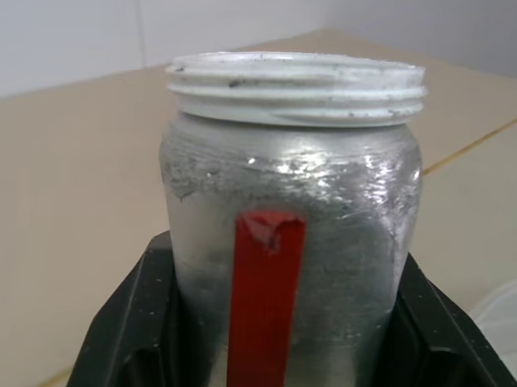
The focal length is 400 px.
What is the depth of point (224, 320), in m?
0.063
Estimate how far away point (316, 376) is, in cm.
6.4
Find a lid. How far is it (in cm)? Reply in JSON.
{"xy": [260, 88], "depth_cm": 5.6}
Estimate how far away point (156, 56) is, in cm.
55.5
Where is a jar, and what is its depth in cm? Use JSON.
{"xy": [302, 134], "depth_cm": 5.6}
